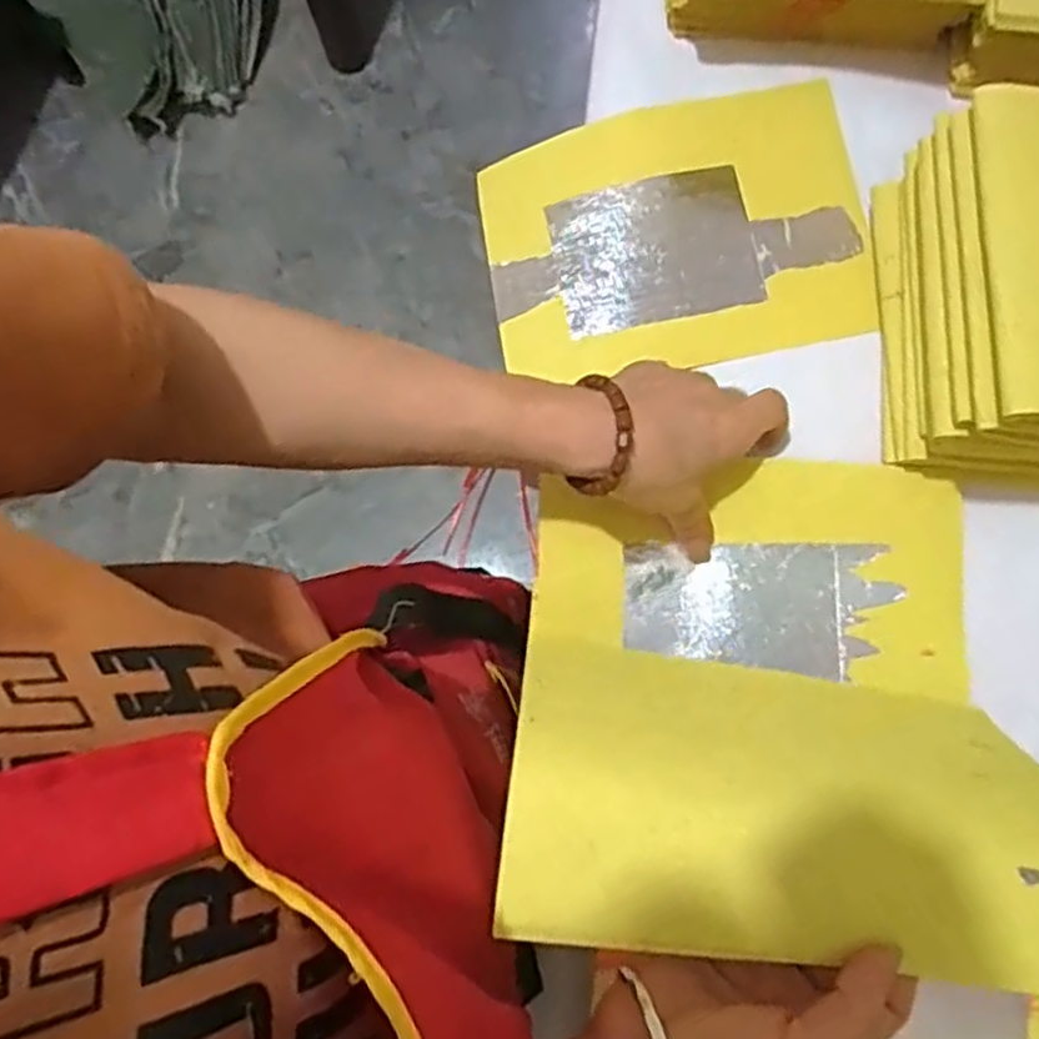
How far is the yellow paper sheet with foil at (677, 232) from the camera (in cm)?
50.8
